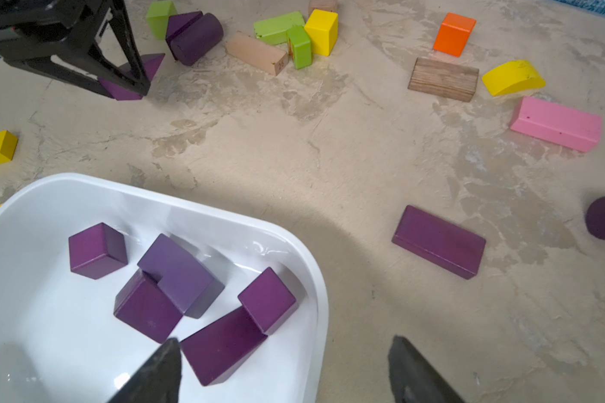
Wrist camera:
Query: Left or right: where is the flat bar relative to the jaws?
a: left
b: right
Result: b
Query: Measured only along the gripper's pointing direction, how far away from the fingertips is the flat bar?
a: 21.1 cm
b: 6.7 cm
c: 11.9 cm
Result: c
